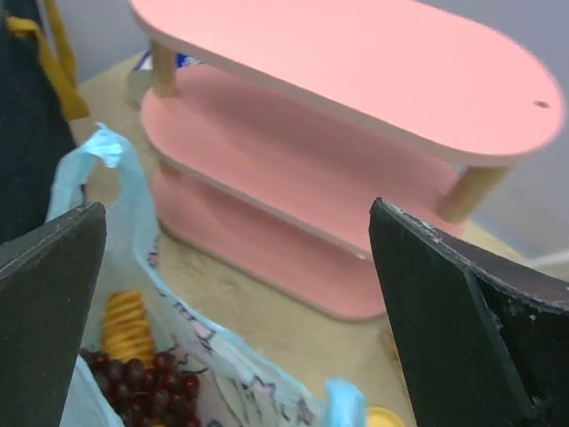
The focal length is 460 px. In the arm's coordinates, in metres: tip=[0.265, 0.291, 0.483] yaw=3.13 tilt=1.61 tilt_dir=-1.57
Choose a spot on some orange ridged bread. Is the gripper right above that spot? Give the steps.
Orange ridged bread: pixel (123, 317)
Where the gripper would land: (218, 333)
Offset right in the image ≈ -0.100 m
Offset up in the image ≈ 0.129 m
Image right, in the arm's axes = (cos(yaw), sin(yaw)) = (cos(3.13), sin(3.13)) = (-1.000, 0.012)
Image up, in the arm's axes = (-sin(yaw), cos(yaw)) = (-0.012, -1.000)
Move = offset right × image right + offset up × image up = -0.100 × (-1.000, 0.012) + 0.129 × (-0.012, -1.000) = (0.098, -0.130) m
Target = tip + move = (0.265, 0.291) + (0.098, -0.130) = (0.363, 0.161) m
Length of the move = √(0.098² + (-0.130)²) = 0.163 m
Lined up (within 0.02 m)? 0.163 ≥ 0.02, so no
